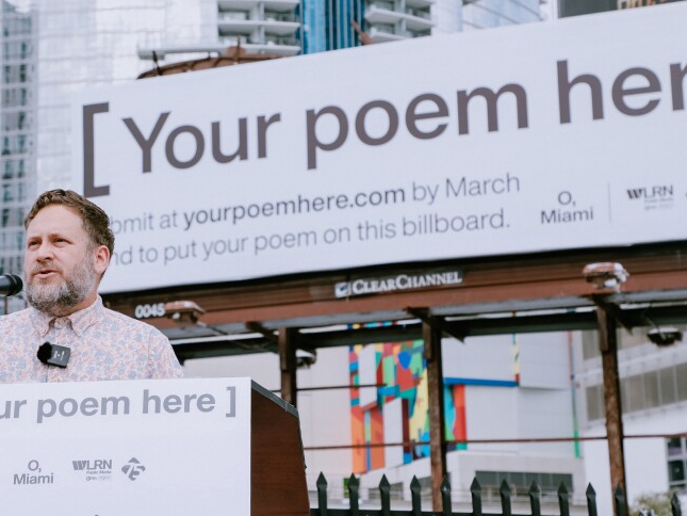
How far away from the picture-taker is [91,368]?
3.67 meters

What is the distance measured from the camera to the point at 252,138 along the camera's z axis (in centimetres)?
1839

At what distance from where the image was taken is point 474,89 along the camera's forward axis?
17.6 meters

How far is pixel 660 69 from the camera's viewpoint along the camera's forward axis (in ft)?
55.6

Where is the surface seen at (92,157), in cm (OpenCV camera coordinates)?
(-397, -159, 1920)

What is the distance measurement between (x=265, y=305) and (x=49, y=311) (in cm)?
1454

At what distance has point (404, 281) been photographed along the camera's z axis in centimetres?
1747

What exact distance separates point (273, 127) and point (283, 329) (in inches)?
123

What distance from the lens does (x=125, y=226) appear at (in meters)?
18.6

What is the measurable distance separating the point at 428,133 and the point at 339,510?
13.5 metres

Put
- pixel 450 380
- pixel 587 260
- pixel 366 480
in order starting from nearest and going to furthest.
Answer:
pixel 587 260, pixel 366 480, pixel 450 380

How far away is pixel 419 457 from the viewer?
78.0 ft

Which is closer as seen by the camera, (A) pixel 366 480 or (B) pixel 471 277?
(B) pixel 471 277

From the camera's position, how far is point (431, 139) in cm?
1754

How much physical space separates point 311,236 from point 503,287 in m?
2.84

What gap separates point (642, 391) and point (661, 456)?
336cm

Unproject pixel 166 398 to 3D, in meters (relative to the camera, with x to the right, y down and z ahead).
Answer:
(-0.45, 0.35, 3.07)

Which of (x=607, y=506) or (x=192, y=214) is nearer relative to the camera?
(x=192, y=214)

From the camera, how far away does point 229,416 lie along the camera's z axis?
3065 millimetres

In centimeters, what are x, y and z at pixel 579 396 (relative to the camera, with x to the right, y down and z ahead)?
(806, 471, 4207)

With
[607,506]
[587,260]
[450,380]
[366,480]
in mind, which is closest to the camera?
[587,260]

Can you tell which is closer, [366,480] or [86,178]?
[86,178]

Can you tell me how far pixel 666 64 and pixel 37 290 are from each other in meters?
14.6
